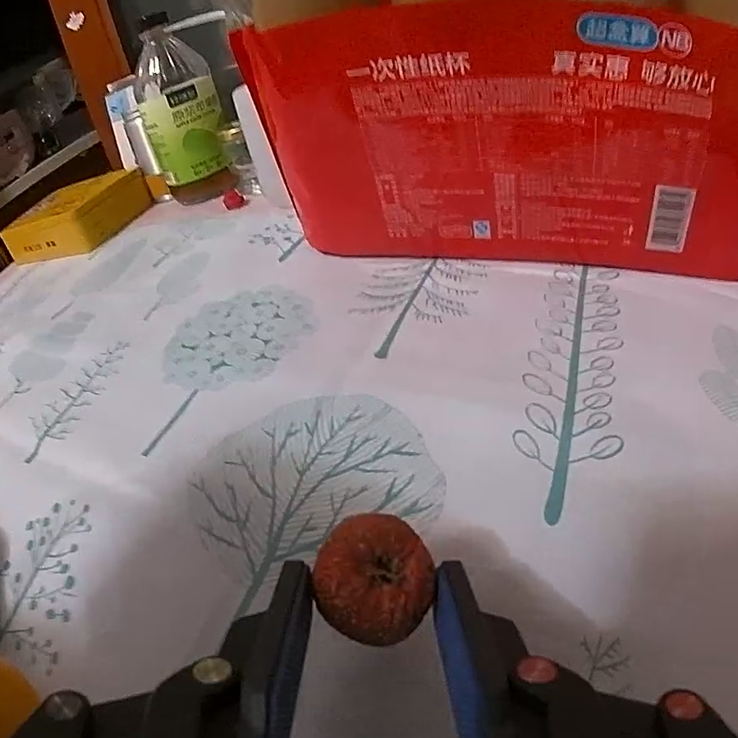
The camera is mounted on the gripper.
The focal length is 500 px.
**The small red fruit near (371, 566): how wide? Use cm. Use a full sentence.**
The width across the small red fruit near (371, 566) works out to 2.9 centimeters.

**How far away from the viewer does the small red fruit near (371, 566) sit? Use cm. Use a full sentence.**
The small red fruit near (371, 566) lies at roughly 11.0 centimeters from the camera.

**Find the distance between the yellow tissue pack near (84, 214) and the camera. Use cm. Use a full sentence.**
From where the picture was taken, the yellow tissue pack near (84, 214) is about 38.4 centimeters away.

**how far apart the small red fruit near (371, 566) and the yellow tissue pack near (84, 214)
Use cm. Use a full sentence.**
The vector from the small red fruit near (371, 566) to the yellow tissue pack near (84, 214) has a length of 45.8 centimeters.

